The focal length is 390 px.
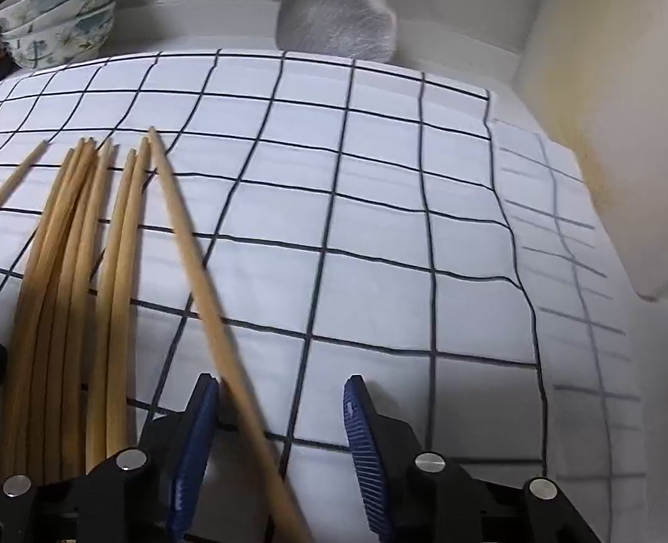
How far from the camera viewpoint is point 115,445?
100 millimetres

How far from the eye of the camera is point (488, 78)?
353 millimetres

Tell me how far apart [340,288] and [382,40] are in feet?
0.718

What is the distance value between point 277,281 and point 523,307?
10.6 cm

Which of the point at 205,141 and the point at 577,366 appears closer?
the point at 577,366

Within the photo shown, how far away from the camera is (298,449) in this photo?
114mm

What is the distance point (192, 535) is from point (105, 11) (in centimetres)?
39.0

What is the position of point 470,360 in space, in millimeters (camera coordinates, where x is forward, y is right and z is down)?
(140, 53, 33)

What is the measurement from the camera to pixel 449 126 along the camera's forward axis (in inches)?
9.10

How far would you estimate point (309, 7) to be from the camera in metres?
0.238

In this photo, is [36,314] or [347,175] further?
[347,175]

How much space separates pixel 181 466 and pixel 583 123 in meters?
0.328

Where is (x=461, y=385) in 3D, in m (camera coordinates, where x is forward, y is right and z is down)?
(0.133, 0.048, 0.041)

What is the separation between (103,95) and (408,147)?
211 millimetres

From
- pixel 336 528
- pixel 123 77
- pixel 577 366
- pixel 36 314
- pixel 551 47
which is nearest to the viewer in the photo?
pixel 336 528

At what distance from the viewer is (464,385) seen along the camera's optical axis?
13.4cm

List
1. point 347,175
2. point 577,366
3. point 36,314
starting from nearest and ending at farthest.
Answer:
point 36,314 < point 577,366 < point 347,175

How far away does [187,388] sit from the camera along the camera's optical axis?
0.121m

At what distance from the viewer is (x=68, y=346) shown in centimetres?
11.8

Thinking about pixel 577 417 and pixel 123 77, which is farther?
pixel 123 77

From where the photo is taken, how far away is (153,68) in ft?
0.752

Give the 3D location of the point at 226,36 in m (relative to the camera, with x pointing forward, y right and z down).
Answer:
(0.332, -0.099, -0.241)

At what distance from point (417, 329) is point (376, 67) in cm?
18.5
